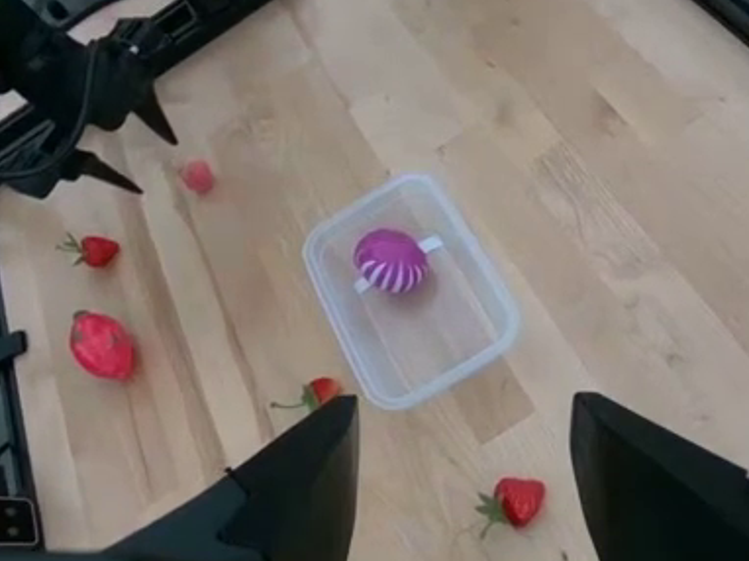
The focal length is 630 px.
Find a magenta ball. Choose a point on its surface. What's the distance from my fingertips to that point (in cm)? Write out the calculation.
Where the fingertips would meet: at (462, 421), depth ≈ 10.9 cm
Magenta ball: at (389, 257), depth ≈ 48.5 cm
Forward = object depth − fingertip depth = 48.5 − 10.9 = 37.6 cm
Right of the fingertips ≈ -2.0 cm
Down from the fingertips ≈ -6.1 cm
Distance = √(forward² + right² + down²) = √(37.6² + (-2.0)² + (-6.1)²) = 38.1 cm
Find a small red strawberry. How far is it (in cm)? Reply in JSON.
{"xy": [97, 250], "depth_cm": 62.9}
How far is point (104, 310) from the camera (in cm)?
62.3
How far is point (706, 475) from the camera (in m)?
0.07
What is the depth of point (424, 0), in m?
0.64
